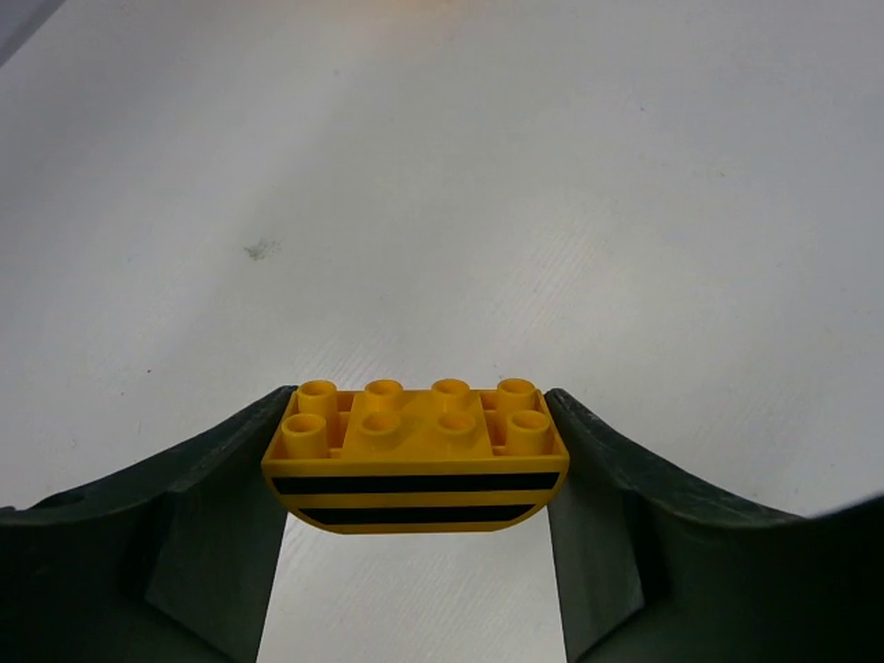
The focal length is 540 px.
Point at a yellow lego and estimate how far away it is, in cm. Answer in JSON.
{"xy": [381, 459], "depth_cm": 10.7}
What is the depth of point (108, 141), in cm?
38.0
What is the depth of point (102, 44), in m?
0.40
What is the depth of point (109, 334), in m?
0.35
